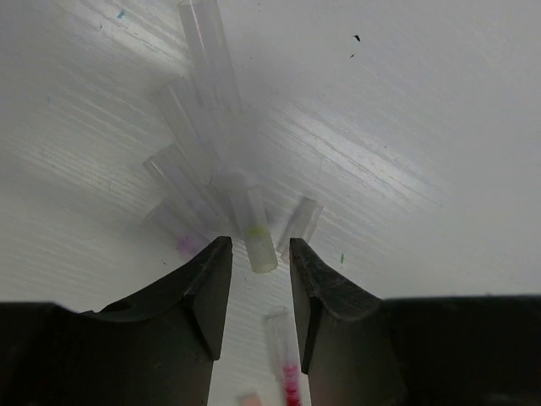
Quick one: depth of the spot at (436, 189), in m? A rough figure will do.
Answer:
0.17m
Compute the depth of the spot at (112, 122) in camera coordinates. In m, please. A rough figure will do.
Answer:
0.13m
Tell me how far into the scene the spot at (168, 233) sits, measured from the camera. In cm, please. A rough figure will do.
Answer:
15cm
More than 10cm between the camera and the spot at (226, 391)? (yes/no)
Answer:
yes
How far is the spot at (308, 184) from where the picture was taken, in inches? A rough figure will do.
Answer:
6in
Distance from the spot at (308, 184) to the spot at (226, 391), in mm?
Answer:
130mm
